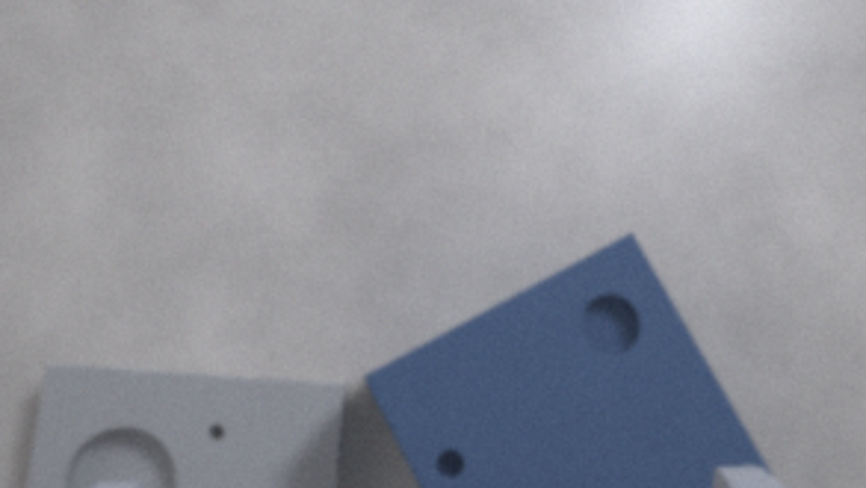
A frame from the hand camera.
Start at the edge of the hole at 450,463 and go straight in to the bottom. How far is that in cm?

~0.5 cm

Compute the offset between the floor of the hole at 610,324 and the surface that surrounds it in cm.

~0.5 cm

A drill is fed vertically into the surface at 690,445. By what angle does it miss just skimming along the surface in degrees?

~90 degrees

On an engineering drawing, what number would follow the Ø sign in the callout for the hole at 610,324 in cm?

~1.5 cm

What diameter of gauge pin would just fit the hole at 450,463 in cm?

~0.6 cm

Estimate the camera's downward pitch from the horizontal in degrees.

~79 degrees

